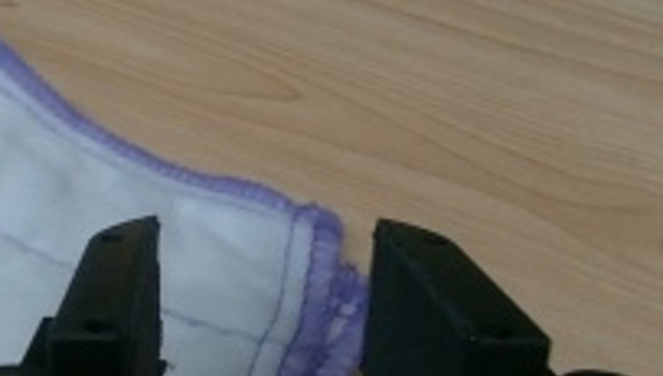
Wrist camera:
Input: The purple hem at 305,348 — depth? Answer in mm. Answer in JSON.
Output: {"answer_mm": 156}
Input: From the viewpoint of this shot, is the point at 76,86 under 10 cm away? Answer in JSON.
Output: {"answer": false}
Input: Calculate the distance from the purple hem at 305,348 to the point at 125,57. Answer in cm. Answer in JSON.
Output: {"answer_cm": 10.9}
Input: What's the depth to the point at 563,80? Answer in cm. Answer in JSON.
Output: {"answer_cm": 22.6}
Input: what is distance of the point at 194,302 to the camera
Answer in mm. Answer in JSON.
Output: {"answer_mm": 162}
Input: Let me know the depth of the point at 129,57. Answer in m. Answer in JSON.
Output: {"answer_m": 0.211}
